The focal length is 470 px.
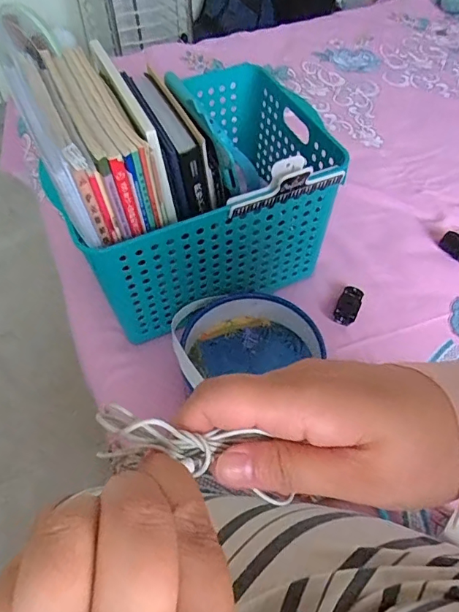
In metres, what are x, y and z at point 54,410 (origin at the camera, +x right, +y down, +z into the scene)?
(-0.429, 0.255, 1.163)

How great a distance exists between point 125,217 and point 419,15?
1.159 m

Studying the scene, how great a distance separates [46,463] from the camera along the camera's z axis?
1074 millimetres

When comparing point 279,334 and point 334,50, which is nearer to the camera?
point 279,334

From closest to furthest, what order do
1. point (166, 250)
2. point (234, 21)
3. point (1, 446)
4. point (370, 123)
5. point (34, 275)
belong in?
1. point (166, 250)
2. point (370, 123)
3. point (1, 446)
4. point (34, 275)
5. point (234, 21)

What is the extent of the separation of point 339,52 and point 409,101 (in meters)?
0.246

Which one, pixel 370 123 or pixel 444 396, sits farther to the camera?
pixel 370 123

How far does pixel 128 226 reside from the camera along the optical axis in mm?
506

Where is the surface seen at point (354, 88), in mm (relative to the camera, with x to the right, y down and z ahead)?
(275, -477, 1040)

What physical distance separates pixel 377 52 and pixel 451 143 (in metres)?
0.347

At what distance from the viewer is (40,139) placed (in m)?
0.439

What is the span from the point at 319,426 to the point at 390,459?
0.028 m

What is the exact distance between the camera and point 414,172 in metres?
0.877

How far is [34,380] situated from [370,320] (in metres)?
0.942

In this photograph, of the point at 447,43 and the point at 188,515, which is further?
the point at 447,43

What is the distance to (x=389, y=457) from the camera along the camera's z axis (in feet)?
0.565

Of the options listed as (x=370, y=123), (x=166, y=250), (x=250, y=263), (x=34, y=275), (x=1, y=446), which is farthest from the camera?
(x=34, y=275)

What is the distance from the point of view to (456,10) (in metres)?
1.194

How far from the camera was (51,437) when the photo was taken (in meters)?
1.107

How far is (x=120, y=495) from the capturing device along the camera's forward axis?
133mm

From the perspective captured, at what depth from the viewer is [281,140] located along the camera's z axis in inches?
27.44

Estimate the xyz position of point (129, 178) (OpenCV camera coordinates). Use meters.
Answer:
(-0.098, -0.125, 0.466)

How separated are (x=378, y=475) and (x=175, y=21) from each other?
1815 millimetres
